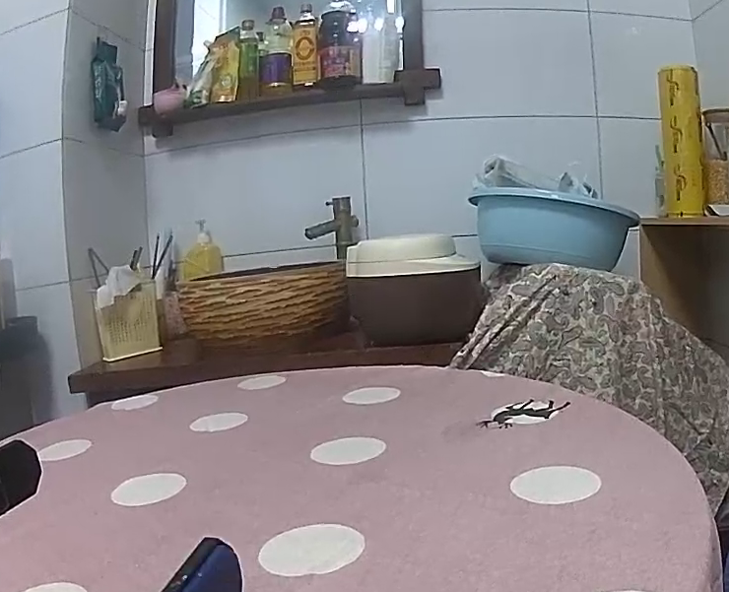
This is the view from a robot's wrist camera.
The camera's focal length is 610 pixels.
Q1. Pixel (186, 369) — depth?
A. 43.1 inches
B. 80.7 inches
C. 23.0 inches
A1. A.

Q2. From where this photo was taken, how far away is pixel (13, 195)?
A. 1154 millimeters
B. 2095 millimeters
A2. A.

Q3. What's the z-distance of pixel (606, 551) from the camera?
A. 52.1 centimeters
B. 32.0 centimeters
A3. B.

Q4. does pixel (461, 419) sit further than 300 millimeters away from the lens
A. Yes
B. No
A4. A.

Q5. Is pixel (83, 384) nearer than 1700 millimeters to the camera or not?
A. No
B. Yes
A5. B.

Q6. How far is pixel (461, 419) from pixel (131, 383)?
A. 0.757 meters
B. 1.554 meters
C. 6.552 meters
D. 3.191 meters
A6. A.

